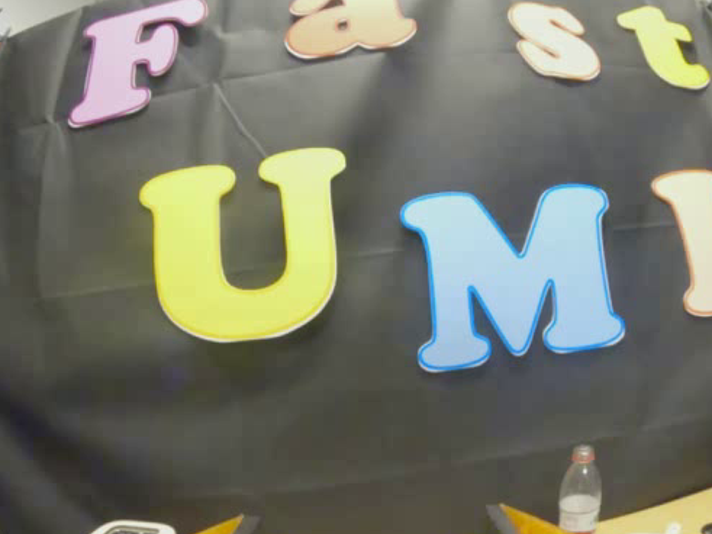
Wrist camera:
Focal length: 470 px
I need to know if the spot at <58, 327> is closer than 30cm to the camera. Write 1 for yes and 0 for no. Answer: 0
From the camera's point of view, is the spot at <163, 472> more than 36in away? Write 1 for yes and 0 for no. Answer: 0
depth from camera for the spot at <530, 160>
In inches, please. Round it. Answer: 31in from the camera.
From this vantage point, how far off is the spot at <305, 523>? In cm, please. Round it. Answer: It's about 69cm away.
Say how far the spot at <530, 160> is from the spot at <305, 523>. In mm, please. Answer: Close to 836mm.
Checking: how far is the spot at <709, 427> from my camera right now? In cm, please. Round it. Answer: The camera is 66cm from the spot at <709, 427>.
